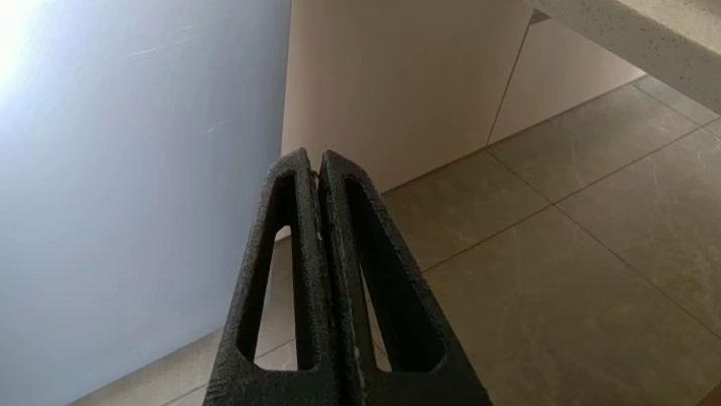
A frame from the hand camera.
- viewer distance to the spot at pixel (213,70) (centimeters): 82.1
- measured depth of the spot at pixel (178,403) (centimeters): 115.1
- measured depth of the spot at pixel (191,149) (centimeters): 88.4
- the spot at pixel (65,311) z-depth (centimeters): 93.4
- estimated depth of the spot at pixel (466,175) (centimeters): 164.2
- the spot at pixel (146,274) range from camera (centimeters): 99.1
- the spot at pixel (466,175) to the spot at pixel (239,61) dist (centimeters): 90.3
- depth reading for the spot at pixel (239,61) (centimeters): 84.2
